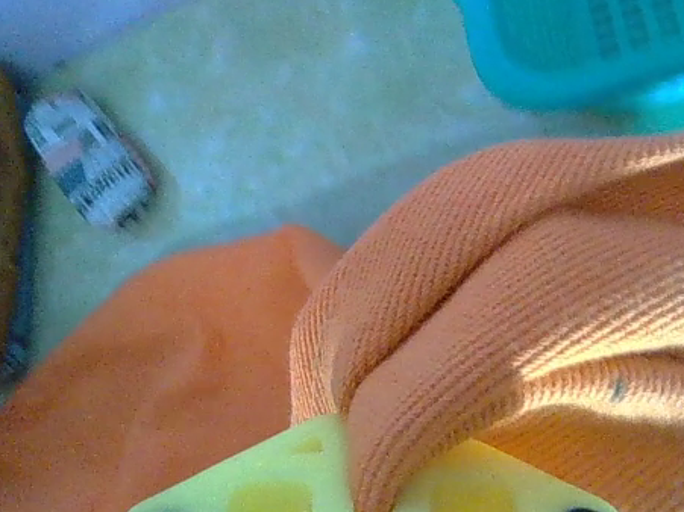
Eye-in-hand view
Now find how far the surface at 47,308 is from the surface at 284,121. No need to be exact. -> 10 inches
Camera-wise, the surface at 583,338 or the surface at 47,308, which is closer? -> the surface at 583,338
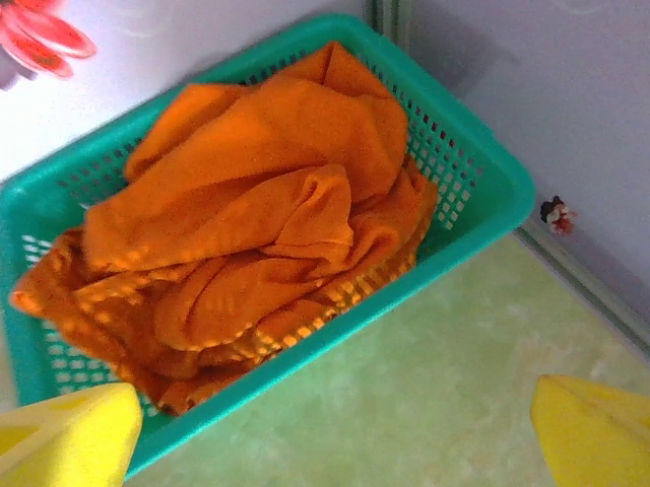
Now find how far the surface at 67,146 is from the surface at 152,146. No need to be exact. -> 3 inches
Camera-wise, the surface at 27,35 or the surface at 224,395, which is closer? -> the surface at 224,395
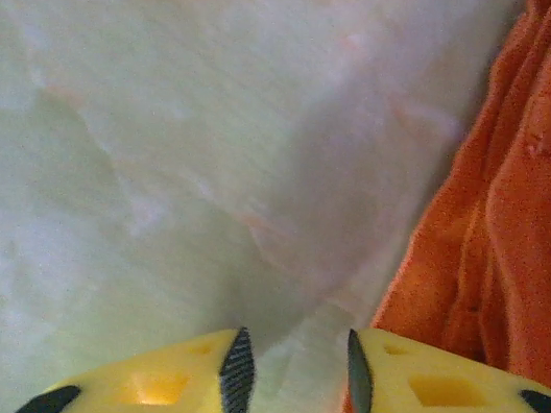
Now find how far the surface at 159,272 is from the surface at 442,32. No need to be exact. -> 4 inches
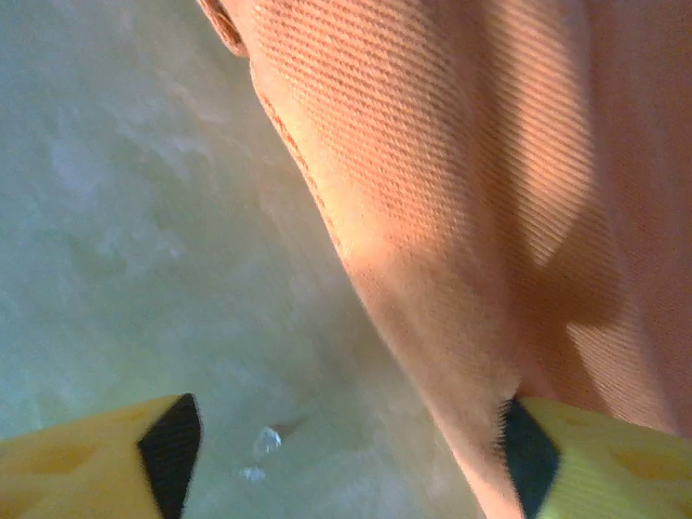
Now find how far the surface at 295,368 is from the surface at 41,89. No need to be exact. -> 3 inches
